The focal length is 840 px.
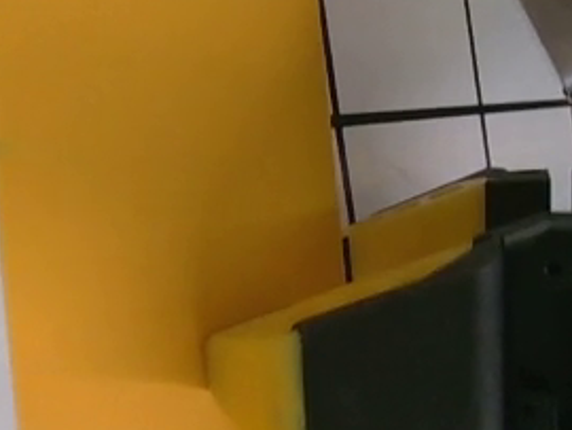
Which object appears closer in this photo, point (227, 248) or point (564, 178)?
point (227, 248)

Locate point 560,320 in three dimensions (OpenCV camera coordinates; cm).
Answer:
(4.7, 1.8, 14.6)

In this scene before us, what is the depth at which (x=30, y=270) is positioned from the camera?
16.7cm

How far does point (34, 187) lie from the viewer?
0.170 metres

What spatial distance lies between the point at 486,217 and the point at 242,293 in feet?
0.212

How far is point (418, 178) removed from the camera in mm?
293

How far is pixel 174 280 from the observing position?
0.197 metres

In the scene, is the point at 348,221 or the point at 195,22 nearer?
the point at 195,22

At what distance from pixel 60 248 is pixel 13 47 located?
0.139 feet

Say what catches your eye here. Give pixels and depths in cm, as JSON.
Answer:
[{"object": "paper", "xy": [149, 183], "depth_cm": 19.3}]

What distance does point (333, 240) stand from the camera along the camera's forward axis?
23.5cm

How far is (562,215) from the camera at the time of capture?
0.505 ft

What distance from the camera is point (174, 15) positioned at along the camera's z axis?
7.93 inches

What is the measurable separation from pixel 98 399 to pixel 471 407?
79 millimetres

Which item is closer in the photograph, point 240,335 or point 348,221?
point 240,335

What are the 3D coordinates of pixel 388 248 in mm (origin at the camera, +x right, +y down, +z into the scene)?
(27, 9, 226)

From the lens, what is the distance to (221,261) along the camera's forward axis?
207mm

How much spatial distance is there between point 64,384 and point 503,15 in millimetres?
262
